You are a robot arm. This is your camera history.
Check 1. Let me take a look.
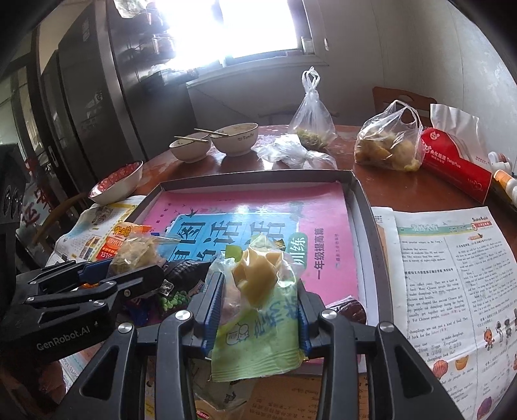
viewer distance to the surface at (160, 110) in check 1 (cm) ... 86.8
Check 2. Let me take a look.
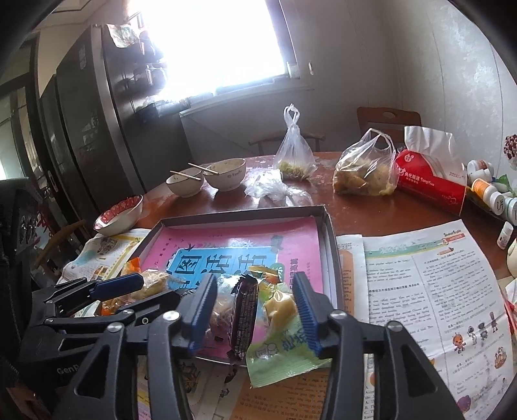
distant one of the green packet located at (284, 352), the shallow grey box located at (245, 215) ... shallow grey box
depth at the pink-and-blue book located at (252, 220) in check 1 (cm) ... 23.6
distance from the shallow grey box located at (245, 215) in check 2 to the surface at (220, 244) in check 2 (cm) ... 6.2
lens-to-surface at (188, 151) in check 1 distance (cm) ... 42.8
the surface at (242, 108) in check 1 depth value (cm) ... 112.4
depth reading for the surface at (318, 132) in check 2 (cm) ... 111.4
